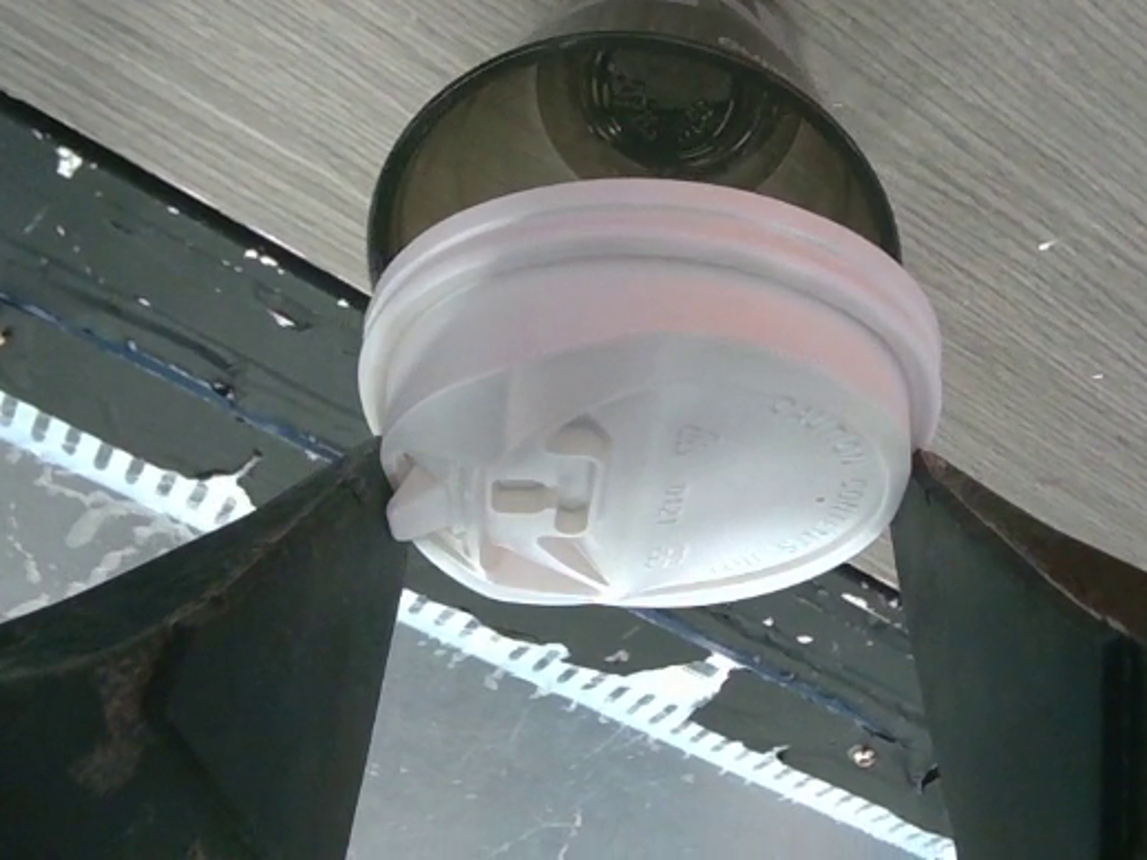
Operator: Estimate the white sip lid near (653,357)'s real width, not how big it looks in the image. [inches] Roughly is fine. Digits only.
Robot: 3
Operator: i need the depth for the lidless black cup
[inches] Roughly is fine. Digits only.
Robot: 6
Operator: Roughly how far is the lidless black cup near (653,87) from the white sip lid near (653,357) in the actual scene in inches? Roughly is fine. Digits only.
Robot: 2
